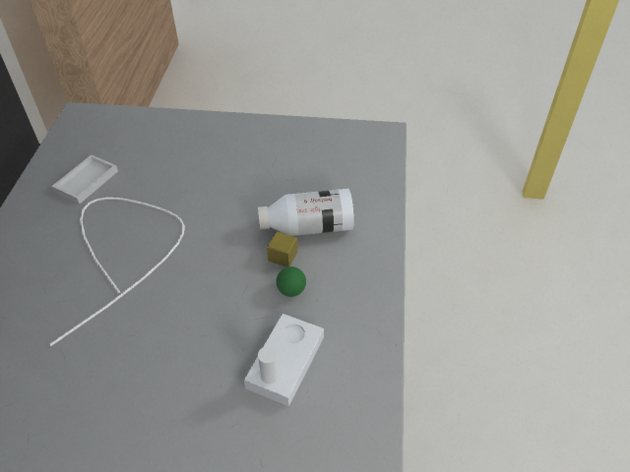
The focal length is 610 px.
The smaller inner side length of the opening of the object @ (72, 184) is 0.043 m.
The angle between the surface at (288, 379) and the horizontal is 0 degrees.
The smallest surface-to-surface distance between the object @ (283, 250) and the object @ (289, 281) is 0.018 m.
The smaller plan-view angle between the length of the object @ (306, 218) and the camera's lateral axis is 8 degrees.
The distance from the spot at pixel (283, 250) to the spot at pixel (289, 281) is 0.054 m.
